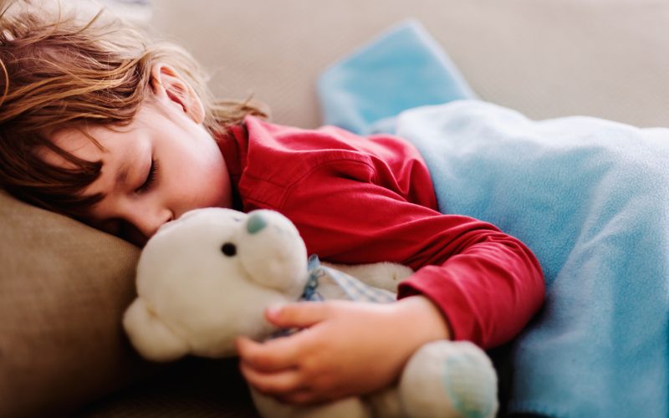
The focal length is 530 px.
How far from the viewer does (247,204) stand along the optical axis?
2.16 feet

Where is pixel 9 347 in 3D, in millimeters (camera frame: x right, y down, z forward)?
(-274, 117, 446)

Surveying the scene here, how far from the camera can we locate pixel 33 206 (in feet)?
1.93

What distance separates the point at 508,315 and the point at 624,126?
0.35 metres

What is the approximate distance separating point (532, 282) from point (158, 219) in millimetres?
421

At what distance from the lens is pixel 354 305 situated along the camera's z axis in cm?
45

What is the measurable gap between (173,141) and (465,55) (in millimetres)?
728

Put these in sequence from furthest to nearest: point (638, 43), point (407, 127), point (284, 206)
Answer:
point (638, 43) > point (407, 127) > point (284, 206)

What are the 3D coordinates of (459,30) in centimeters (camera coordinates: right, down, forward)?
(28, -40, 118)

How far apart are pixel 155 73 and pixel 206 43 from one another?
409mm

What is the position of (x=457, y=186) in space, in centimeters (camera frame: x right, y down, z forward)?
(17, -3, 72)

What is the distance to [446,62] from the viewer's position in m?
1.10

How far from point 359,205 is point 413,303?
169 millimetres

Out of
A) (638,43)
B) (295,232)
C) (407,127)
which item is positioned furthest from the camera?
(638,43)

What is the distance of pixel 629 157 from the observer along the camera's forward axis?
0.62 meters

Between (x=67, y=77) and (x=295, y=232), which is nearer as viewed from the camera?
(x=295, y=232)

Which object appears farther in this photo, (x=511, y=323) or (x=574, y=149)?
(x=574, y=149)

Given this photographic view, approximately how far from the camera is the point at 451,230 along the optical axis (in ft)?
1.91

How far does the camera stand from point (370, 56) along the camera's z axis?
3.74 ft

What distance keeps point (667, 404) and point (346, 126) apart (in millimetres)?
712

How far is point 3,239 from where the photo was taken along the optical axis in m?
0.49

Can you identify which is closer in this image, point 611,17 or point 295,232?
point 295,232

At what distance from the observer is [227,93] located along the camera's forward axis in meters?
1.07
